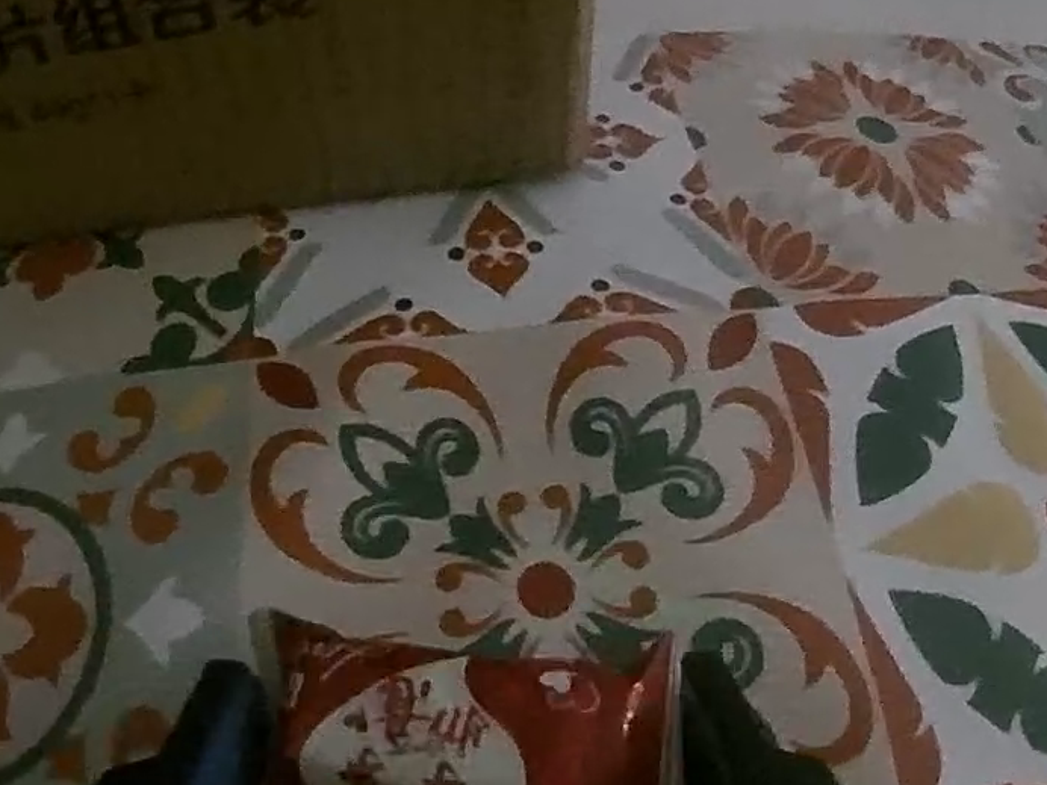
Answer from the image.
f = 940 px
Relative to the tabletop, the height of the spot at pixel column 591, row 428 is 0.000 m.
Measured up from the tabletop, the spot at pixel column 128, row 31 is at 0.049 m.
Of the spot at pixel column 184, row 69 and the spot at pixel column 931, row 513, the spot at pixel column 184, row 69 is higher.
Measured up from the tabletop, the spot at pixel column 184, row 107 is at 0.031 m.
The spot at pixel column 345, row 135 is 0.018 m above the tabletop.
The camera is 0.125 m above the tabletop.
